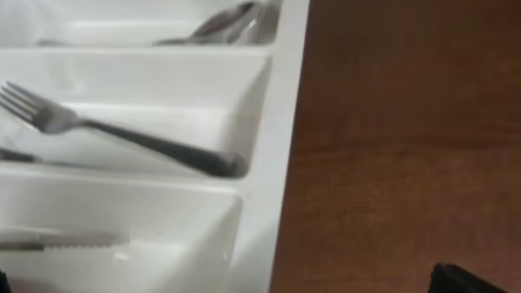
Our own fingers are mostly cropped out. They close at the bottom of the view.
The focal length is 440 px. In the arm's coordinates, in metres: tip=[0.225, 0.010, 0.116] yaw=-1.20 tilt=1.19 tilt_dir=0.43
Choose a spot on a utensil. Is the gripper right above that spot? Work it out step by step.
Utensil: pixel (44, 113)
Going straight down, the gripper lands: below the image
Offset right in the image ≈ -0.150 m
Offset up in the image ≈ 0.192 m
Image right, in the arm's axes = (cos(yaw), sin(yaw)) = (cos(-1.20), sin(-1.20)) = (0.362, -0.932)
Image up, in the arm's axes = (-sin(yaw), cos(yaw)) = (0.932, 0.362)
Move = offset right * image right + offset up * image up = -0.150 * (0.362, -0.932) + 0.192 * (0.932, 0.362) = (0.125, 0.209) m
New position = tip + move = (0.225, 0.010) + (0.125, 0.209) = (0.350, 0.219) m
Length of the move = sqrt(0.125^2 + 0.209^2) = 0.244 m
Lined up (within 0.02 m)? 0.244 >= 0.02, so no
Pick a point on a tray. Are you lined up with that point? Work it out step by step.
Tray: pixel (49, 27)
Going straight down, the gripper lands: below the image
Offset right in the image ≈ -0.177 m
Offset up in the image ≈ 0.308 m
Image right, in the arm's axes = (cos(yaw), sin(yaw)) = (cos(-1.20), sin(-1.20)) = (0.362, -0.932)
Image up, in the arm's axes = (-sin(yaw), cos(yaw)) = (0.932, 0.362)
Move = offset right * image right + offset up * image up = -0.177 * (0.362, -0.932) + 0.308 * (0.932, 0.362) = (0.223, 0.276) m
New position = tip + move = (0.225, 0.010) + (0.223, 0.276) = (0.448, 0.286) m
Length of the move = sqrt(0.223^2 + 0.276^2) = 0.355 m
Lined up (within 0.02 m)? 0.355 >= 0.02, so no
